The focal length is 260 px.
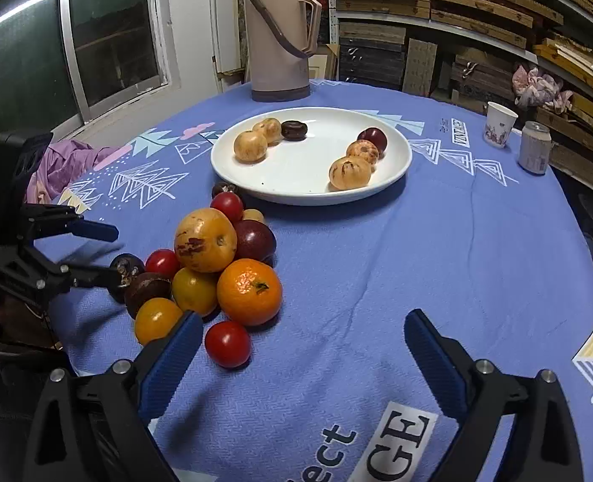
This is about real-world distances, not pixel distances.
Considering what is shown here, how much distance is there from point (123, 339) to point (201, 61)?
1683 millimetres

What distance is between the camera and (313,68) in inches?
50.02

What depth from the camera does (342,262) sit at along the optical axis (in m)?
0.216

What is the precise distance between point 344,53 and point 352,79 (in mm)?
171

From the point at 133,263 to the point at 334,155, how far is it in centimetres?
27.4

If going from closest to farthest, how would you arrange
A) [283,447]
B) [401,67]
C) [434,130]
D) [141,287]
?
[283,447]
[141,287]
[434,130]
[401,67]

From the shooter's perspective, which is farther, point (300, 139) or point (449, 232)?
point (300, 139)

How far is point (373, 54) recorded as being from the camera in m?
1.142

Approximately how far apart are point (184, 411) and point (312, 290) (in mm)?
131

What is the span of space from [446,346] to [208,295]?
0.485ft

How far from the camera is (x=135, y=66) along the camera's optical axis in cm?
103.7

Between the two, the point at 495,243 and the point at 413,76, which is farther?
the point at 413,76

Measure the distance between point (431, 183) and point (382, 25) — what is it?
134.1cm

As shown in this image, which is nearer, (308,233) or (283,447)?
(283,447)

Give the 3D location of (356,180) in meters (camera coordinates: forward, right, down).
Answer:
(0.249, 0.059, -0.060)

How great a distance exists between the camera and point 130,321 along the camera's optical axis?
177 mm

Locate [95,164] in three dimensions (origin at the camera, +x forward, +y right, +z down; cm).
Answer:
(69.8, -72.4, -27.3)

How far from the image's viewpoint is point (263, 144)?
31.8 cm

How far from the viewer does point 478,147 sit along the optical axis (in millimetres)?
381

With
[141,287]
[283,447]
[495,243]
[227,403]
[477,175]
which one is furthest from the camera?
[477,175]

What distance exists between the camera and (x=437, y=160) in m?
0.339

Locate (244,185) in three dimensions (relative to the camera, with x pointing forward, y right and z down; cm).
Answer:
(24.3, -5.0, -5.3)

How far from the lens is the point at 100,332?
167 mm
